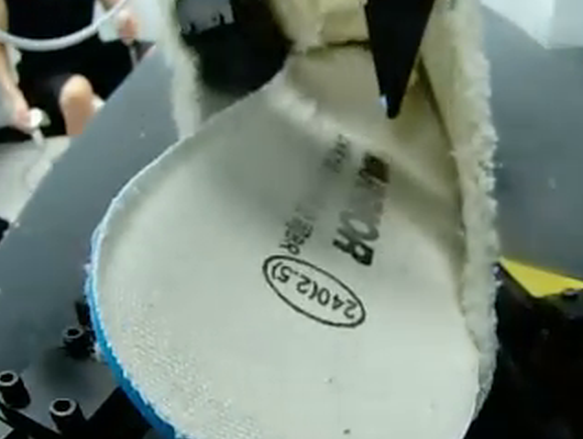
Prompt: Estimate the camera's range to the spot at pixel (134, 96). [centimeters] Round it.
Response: Its depth is about 28 centimetres.

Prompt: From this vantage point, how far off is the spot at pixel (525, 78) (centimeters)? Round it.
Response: Approximately 23 centimetres.

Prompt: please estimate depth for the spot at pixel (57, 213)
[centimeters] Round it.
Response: I'd estimate 19 centimetres.

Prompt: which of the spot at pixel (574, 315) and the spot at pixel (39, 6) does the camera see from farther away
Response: The spot at pixel (39, 6) is deeper.

